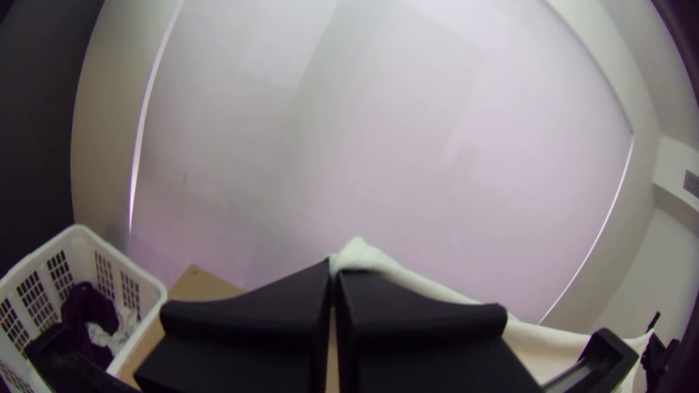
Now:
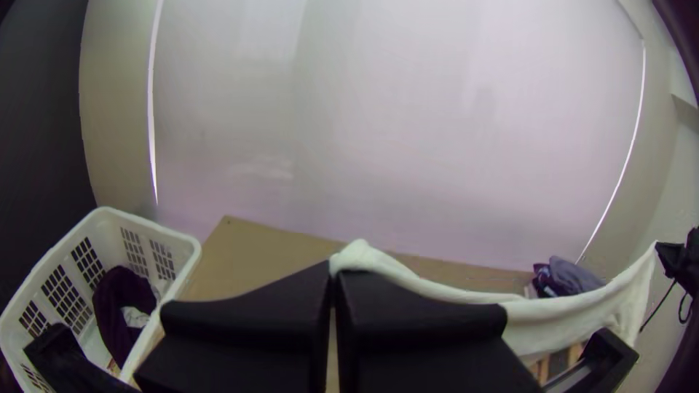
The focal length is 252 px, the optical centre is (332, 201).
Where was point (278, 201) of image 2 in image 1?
[241, 259]
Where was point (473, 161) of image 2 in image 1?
[427, 255]
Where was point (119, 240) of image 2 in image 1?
[92, 261]
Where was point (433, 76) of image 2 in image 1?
[405, 175]
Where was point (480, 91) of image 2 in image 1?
[447, 193]
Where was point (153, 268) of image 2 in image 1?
[120, 295]
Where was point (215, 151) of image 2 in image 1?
[192, 199]
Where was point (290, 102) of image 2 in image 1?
[267, 175]
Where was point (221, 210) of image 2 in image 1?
[188, 253]
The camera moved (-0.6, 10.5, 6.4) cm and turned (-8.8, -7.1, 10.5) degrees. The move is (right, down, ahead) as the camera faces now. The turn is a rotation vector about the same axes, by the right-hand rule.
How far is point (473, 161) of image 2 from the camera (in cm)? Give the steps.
In image 1: (427, 255)
Lens distortion: too large to triangulate
Depth by eye ≈ 62.1 cm
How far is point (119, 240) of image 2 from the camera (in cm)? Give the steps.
In image 1: (92, 261)
Lens distortion: too large to triangulate
Depth by eye ≈ 51.3 cm
